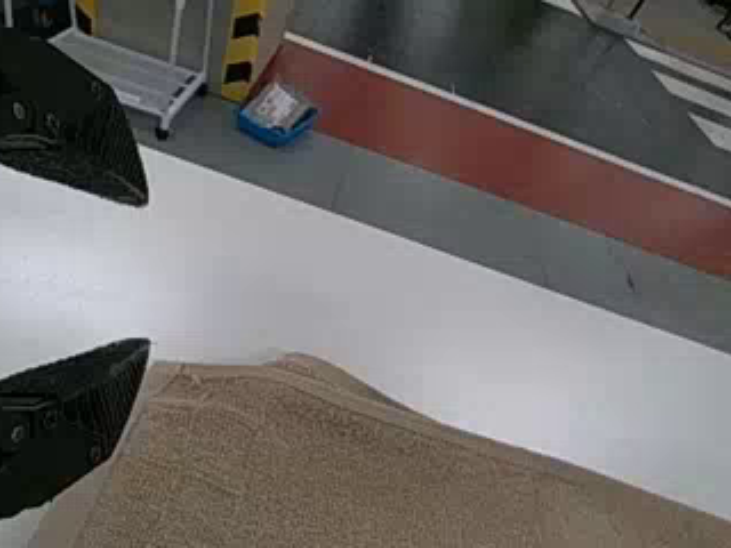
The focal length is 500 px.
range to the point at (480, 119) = 2742 millimeters
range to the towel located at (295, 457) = 250 millimeters
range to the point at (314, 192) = 1768 millimeters
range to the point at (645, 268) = 2205 millimeters
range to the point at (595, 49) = 4866 millimeters
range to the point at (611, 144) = 3151 millimeters
